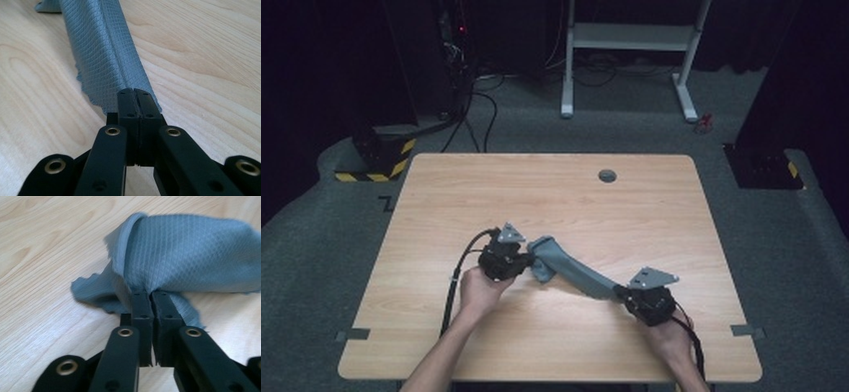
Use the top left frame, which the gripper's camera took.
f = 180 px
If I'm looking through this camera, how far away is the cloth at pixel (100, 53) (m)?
I'd estimate 0.099 metres.
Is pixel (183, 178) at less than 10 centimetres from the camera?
Yes.
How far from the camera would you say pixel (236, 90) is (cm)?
15.9 centimetres or so.
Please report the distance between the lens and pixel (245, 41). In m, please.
0.193 metres.
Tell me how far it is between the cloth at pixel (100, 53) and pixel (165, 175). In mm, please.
Somewhere around 69 millimetres.
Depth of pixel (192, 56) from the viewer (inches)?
Somewhere near 6.9 inches.
